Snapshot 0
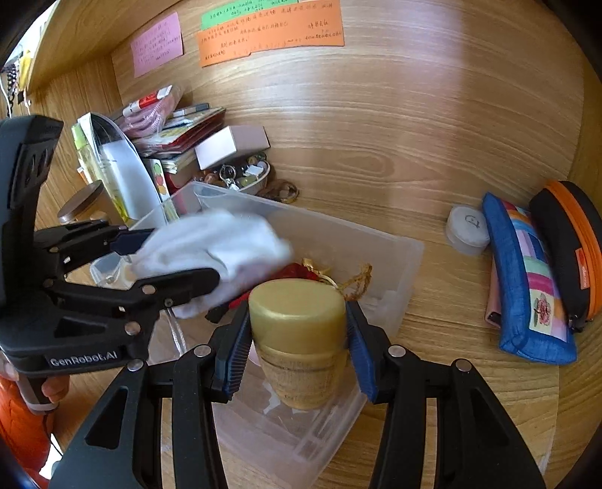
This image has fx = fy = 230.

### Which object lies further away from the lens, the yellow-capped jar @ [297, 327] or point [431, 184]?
point [431, 184]

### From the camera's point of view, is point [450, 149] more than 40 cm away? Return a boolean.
False

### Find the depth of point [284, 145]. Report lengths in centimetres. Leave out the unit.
30

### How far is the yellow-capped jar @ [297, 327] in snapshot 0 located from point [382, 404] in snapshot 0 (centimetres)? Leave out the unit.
12

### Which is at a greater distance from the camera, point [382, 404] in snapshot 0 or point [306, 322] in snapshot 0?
point [382, 404] in snapshot 0

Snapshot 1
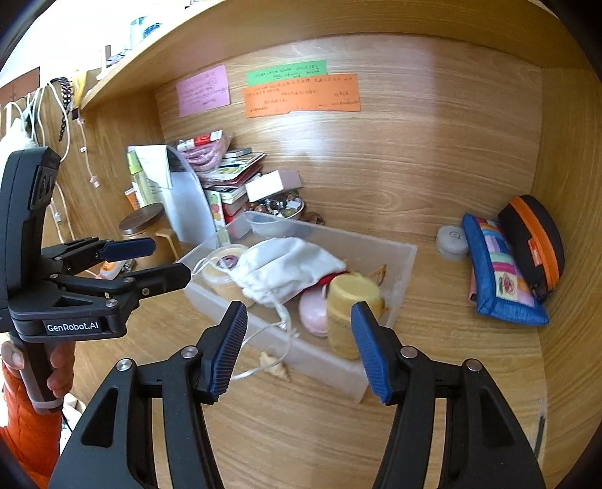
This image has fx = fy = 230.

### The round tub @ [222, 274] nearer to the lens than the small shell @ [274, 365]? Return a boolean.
False

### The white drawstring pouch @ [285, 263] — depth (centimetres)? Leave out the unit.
22

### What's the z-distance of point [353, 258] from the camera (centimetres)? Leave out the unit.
30

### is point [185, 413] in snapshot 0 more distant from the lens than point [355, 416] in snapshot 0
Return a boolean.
False

